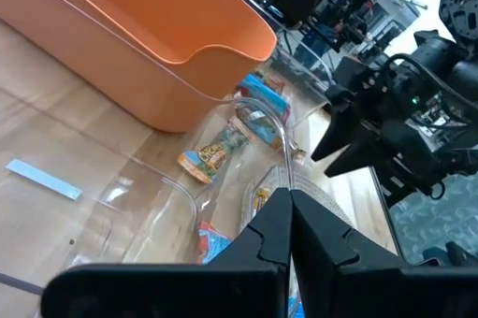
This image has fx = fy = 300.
tool tip to the light blue bar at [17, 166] along axis: 7.6 cm.
tool tip to the orange bin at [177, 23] along axis: 32.6 cm.
Cam view up-or-down from the tool axis for the orange bin: Up.
TCP lateral offset to the light blue bar: Left 16.7 cm.
L/R of the orange bin w.r.t. gripper: Left.
